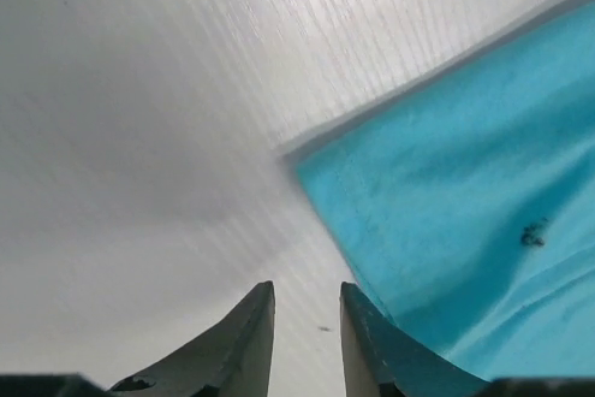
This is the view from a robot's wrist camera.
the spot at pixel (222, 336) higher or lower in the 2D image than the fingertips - Lower
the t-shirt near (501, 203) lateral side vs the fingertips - Right
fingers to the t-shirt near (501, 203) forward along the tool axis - 1.9 in
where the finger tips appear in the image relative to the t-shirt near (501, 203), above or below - Below
